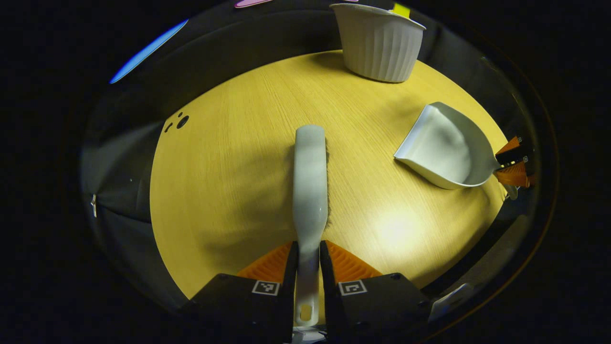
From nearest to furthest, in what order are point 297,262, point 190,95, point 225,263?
point 297,262 < point 225,263 < point 190,95

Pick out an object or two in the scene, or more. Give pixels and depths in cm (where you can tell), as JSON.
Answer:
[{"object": "dustpan", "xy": [444, 147]}, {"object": "round wooden table", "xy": [229, 167], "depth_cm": 23.8}, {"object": "small grey broom", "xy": [310, 167], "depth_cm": 14.4}]

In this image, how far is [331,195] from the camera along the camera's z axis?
0.196m

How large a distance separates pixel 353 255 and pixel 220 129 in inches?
13.18

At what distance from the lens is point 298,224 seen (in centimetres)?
12.7

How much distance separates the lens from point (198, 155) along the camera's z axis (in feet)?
0.863

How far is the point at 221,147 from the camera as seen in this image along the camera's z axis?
0.258 metres

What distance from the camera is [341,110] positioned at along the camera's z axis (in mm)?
246

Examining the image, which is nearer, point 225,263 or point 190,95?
point 225,263

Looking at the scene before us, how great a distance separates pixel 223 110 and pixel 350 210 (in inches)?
14.33

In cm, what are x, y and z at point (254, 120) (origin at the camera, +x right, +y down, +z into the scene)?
(-9.9, -11.9, 26.8)

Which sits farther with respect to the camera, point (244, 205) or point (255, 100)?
point (255, 100)

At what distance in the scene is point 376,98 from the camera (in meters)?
0.247

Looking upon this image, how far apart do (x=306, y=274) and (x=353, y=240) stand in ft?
0.277

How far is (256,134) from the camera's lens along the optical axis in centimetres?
25.4

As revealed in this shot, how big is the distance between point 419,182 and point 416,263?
0.459ft

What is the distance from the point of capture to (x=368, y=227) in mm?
172

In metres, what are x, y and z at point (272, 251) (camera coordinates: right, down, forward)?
(-0.029, 0.078, 0.118)
